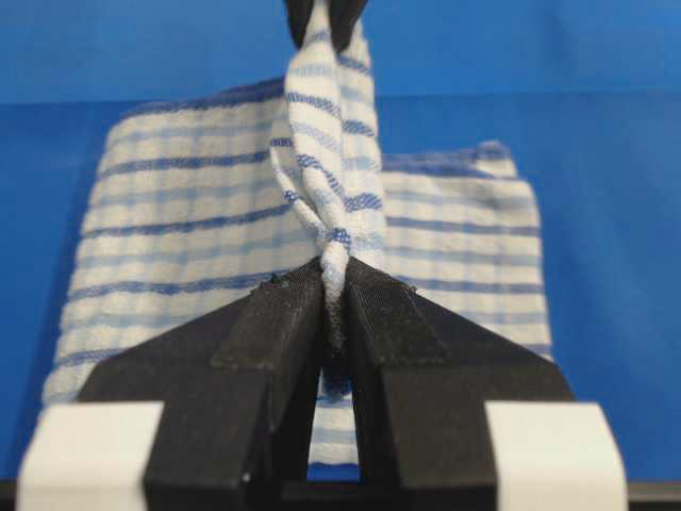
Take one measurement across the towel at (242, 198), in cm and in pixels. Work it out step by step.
Actual span ≈ 18.6 cm
Edges: (85, 215), (515, 171)
Apparent span = √((515 − 85)² + (215 − 171)²) = 432 px
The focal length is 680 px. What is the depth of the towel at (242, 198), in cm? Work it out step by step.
Distance from the camera = focal length × actual span / apparent span = 680 × 18.6 / 432 = 29.3 cm
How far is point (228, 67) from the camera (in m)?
0.338
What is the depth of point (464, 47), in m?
0.342
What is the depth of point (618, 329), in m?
0.271
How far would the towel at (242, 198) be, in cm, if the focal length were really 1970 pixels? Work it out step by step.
Distance from the camera = focal length × actual span / apparent span = 1970 × 18.6 / 432 = 84.8 cm
